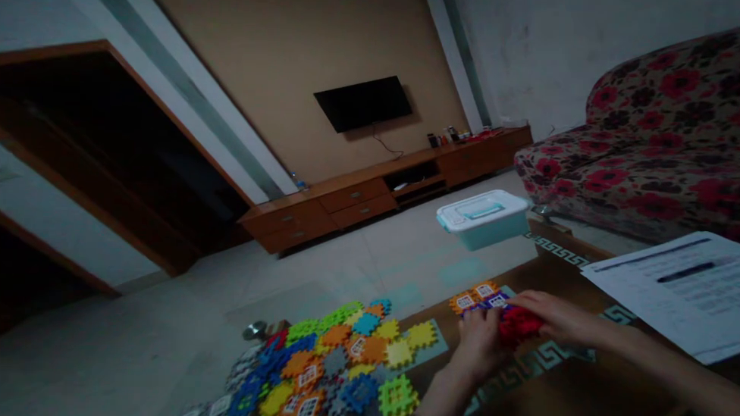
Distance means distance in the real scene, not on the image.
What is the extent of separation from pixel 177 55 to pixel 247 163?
0.940 metres

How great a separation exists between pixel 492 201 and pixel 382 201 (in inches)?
55.01

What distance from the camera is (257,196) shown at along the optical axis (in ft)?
7.529

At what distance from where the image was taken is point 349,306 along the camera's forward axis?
26.88 inches

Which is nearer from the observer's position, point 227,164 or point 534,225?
point 534,225

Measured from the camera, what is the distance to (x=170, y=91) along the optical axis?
5.759 ft

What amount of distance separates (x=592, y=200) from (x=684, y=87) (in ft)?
2.616

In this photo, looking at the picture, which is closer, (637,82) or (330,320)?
(330,320)

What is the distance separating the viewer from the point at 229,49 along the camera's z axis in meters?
1.782

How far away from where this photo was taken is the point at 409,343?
1.673 ft

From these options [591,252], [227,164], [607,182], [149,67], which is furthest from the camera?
[227,164]

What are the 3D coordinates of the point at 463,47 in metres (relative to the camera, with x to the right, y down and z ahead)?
(0.814, -1.924, 1.800)

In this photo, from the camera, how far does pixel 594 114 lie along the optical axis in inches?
42.91

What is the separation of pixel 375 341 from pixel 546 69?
96.17 inches

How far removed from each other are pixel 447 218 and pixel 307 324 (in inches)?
19.38

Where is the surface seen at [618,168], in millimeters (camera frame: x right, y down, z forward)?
(1023, -208, 777)

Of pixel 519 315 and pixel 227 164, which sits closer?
pixel 519 315

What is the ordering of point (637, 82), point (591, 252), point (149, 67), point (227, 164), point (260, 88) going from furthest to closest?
point (227, 164), point (260, 88), point (149, 67), point (637, 82), point (591, 252)

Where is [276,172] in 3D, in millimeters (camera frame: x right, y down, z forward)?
(-761, -421, 2239)

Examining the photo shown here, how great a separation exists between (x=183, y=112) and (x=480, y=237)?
7.317 feet

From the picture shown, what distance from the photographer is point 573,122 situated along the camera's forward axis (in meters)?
1.576

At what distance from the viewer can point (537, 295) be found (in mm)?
366

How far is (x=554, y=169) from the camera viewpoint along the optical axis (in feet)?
3.199
